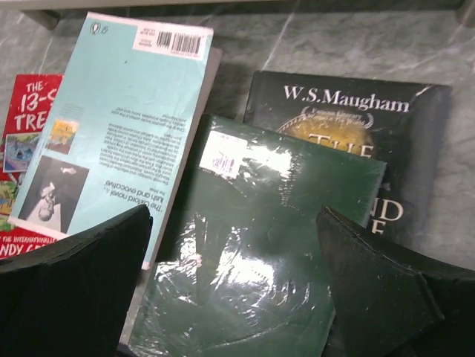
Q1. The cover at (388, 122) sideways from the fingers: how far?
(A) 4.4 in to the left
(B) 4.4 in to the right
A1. (B)

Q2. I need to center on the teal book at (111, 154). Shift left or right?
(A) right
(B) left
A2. (B)

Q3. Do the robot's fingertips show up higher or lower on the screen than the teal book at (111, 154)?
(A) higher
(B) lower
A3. (B)

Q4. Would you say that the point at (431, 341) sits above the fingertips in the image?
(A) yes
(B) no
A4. (B)

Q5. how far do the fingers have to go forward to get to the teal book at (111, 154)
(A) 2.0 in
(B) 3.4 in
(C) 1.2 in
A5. (B)

